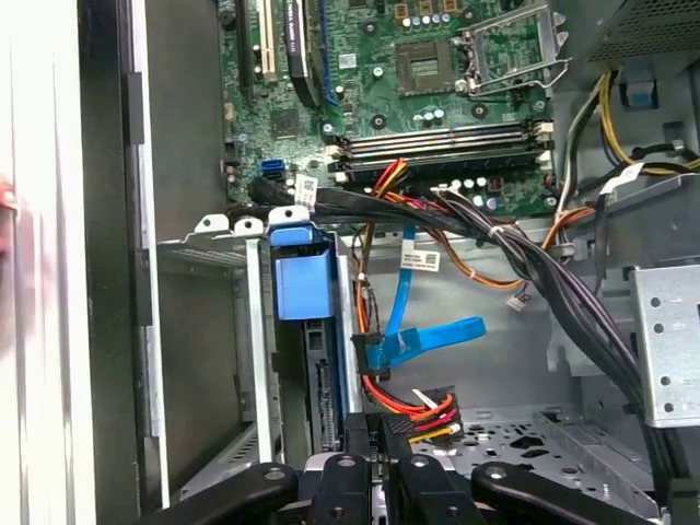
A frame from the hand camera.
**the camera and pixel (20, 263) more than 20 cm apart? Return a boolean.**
true

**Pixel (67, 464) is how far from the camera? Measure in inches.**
It's 13.9 in away.

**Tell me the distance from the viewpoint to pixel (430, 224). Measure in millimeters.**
It's about 262 mm away.

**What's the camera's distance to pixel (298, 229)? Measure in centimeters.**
I'd estimate 17.8 cm.

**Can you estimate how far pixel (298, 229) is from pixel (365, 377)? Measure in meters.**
I'd say 0.103 m.

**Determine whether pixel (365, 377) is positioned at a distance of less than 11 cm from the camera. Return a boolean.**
false

